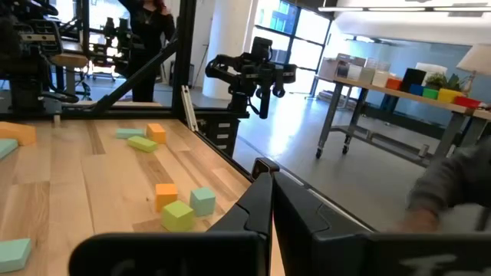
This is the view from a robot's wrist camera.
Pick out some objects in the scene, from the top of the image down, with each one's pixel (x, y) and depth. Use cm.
- potted plant: [437, 81]; 220.1 cm
- green block: [427, 93]; 212.7 cm
- yellow bin: [444, 95]; 199.9 cm
- red bin: [463, 101]; 192.3 cm
- orange block: [156, 133]; 58.3 cm
- green block: [121, 133]; 57.8 cm
- orange block: [24, 134]; 47.3 cm
- green block: [139, 142]; 54.3 cm
- teal block: [7, 146]; 42.3 cm
- orange block: [166, 194]; 36.4 cm
- green block: [202, 201]; 37.0 cm
- green block: [176, 216]; 32.5 cm

